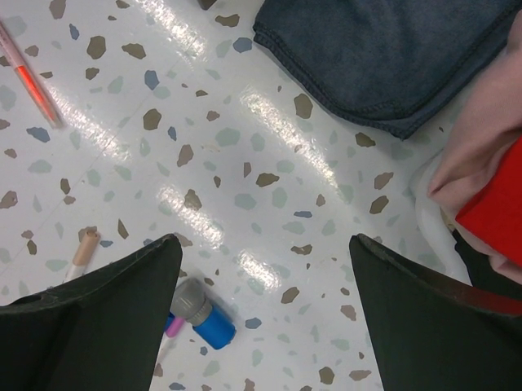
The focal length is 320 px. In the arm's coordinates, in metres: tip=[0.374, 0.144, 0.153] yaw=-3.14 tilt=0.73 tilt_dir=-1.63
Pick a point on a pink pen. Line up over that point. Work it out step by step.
Pink pen: at (13, 56)
Going straight down, the gripper lands at: (257, 197)
Gap right in the picture ≈ -0.199 m
Gap up in the picture ≈ 0.118 m
Picture right, in the arm's axes = (cos(yaw), sin(yaw)) = (cos(-3.14), sin(-3.14)) = (-1.000, -0.002)
Picture up, in the arm's axes = (-sin(yaw), cos(yaw)) = (0.002, -1.000)
Move = gap right · picture right + gap up · picture up = -0.199 · (-1.000, -0.002) + 0.118 · (0.002, -1.000) = (0.199, -0.118) m
New position = tip + move = (0.374, 0.144) + (0.199, -0.118) = (0.573, 0.026) m
Distance to move = √(0.199² + (-0.118)²) = 0.231 m
Lined up before the move (within 0.02 m)? 0.231 ≥ 0.02, so no
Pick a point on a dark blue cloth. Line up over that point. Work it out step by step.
Dark blue cloth: at (383, 63)
Going straight down, the gripper lands at: (257, 197)
Gap right in the picture ≈ 0.104 m
Gap up in the picture ≈ 0.114 m
Picture right, in the arm's axes = (cos(yaw), sin(yaw)) = (cos(-3.14), sin(-3.14)) = (-1.000, -0.002)
Picture up, in the arm's axes = (-sin(yaw), cos(yaw)) = (0.002, -1.000)
Move = gap right · picture right + gap up · picture up = 0.104 · (-1.000, -0.002) + 0.114 · (0.002, -1.000) = (-0.104, -0.114) m
New position = tip + move = (0.374, 0.144) + (-0.104, -0.114) = (0.270, 0.030) m
Distance to move = √((-0.104)² + (-0.114)²) = 0.154 m
Lined up before the move (within 0.02 m)? 0.154 ≥ 0.02, so no
